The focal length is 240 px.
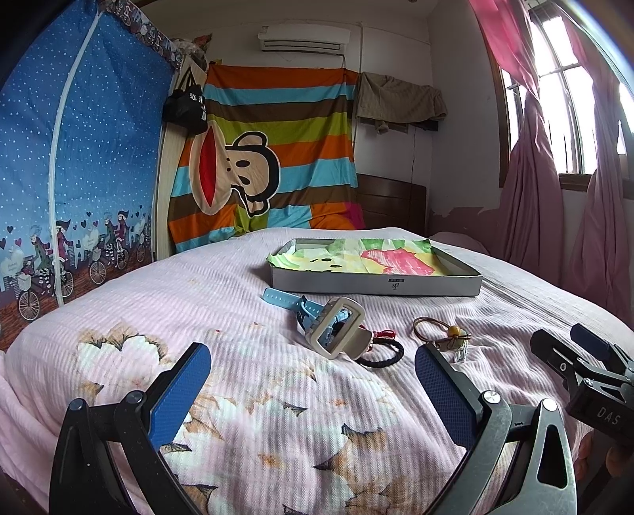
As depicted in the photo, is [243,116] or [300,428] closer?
[300,428]

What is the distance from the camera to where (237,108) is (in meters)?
1.471

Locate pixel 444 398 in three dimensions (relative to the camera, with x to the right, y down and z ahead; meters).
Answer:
(0.051, 0.047, 0.076)

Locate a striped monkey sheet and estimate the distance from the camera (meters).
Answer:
[270, 154], 1.611 meters

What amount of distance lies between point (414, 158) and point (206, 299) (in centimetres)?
208.3

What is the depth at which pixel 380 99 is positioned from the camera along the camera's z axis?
155.7cm

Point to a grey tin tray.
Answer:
(375,287)

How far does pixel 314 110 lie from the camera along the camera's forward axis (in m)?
1.596

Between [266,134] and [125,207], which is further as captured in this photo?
[266,134]

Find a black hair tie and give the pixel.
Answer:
(382,354)

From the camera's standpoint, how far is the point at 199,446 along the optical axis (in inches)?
4.23

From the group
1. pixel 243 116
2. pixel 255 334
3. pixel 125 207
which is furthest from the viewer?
pixel 243 116

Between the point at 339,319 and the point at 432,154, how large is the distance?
2.127 m

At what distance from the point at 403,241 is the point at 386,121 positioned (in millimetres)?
1628

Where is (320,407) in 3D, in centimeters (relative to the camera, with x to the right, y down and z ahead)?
(0.5, 9.0, 15.0)

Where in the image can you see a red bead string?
[384, 334]

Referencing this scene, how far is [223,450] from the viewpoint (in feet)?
0.363

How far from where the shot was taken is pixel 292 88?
1.521 m

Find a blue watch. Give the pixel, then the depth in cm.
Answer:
(304, 309), 27.5 cm

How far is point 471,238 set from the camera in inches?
48.10

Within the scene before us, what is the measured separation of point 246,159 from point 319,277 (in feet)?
5.053

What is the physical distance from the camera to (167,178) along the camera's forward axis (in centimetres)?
123.1

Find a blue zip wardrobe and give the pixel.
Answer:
(60, 158)
